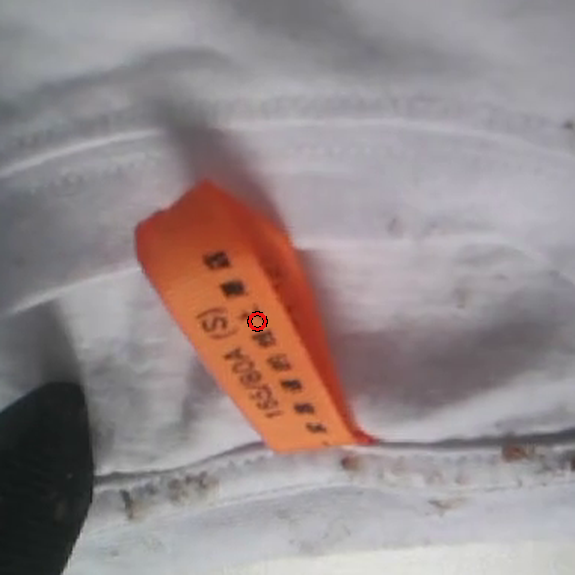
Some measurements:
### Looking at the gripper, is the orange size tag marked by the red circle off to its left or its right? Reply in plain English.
Pretty sure it's left.

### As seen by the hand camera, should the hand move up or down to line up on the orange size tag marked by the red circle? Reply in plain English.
Move the hand up.

